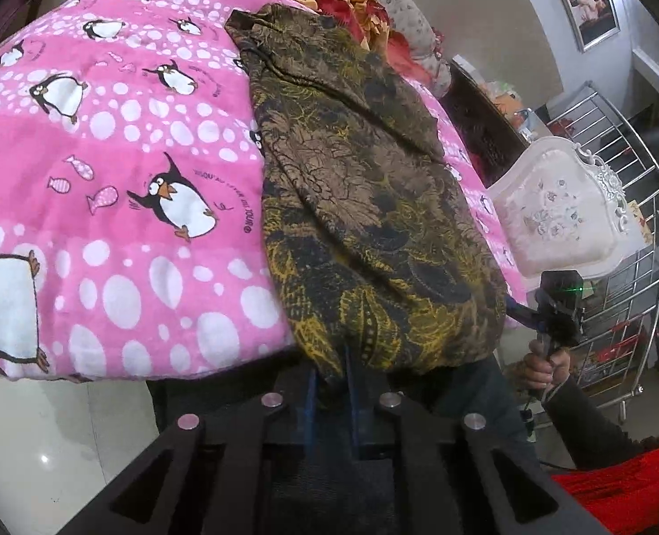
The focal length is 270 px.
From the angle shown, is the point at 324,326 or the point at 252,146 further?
the point at 252,146

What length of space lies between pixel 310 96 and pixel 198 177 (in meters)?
0.196

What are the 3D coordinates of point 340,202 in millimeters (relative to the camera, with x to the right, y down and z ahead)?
(8, -50, 206)

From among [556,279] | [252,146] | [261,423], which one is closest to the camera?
[261,423]

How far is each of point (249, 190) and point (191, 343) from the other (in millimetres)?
101

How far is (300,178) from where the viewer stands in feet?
0.579

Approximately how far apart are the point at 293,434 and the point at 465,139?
5.095 feet

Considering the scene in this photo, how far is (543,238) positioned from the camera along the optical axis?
2.119ft

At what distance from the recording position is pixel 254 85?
204 millimetres

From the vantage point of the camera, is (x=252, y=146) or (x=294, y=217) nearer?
(x=294, y=217)

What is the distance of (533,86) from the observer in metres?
1.374

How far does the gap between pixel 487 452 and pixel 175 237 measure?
146 millimetres

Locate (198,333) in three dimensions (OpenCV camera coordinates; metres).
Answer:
(-0.055, 0.027, 0.103)

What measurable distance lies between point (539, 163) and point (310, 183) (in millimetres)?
872

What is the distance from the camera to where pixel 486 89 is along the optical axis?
1.225 m

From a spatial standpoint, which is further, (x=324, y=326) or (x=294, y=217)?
(x=294, y=217)

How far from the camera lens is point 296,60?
291 millimetres

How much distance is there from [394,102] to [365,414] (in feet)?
1.625

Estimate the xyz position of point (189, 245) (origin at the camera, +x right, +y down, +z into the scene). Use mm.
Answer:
(-68, -11, 120)

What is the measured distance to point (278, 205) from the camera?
0.155 meters

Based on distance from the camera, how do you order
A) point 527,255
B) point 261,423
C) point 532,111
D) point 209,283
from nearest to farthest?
1. point 261,423
2. point 209,283
3. point 527,255
4. point 532,111

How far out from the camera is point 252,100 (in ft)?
0.676

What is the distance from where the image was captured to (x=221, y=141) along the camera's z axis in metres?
0.165
